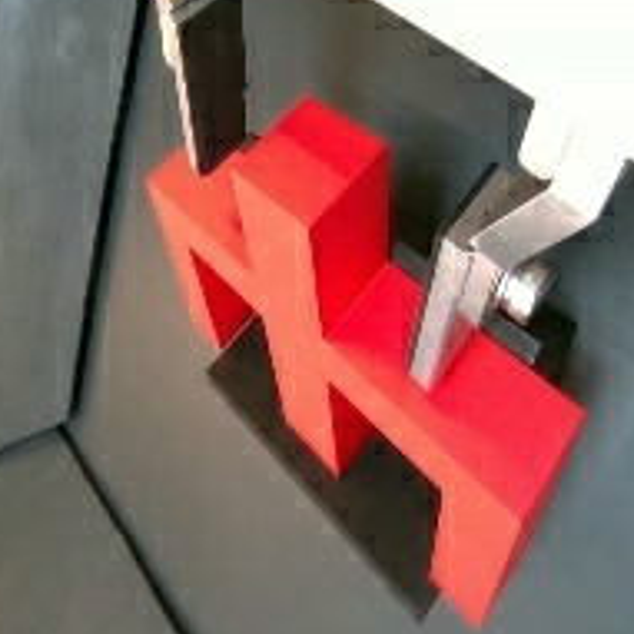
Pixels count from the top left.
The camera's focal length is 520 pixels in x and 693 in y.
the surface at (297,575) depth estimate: 10 in.
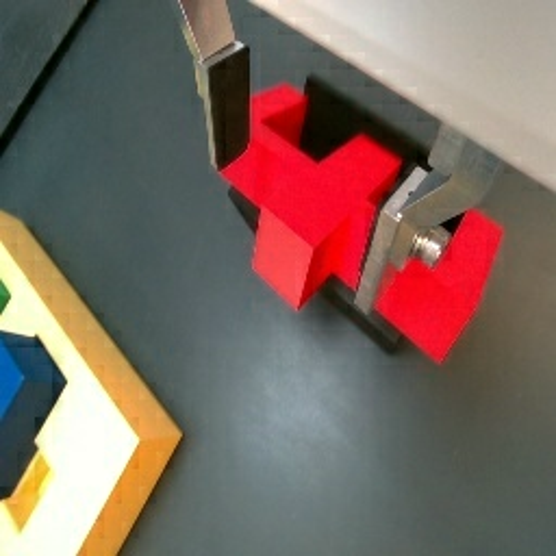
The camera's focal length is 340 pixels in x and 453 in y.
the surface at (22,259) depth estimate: 10 in.
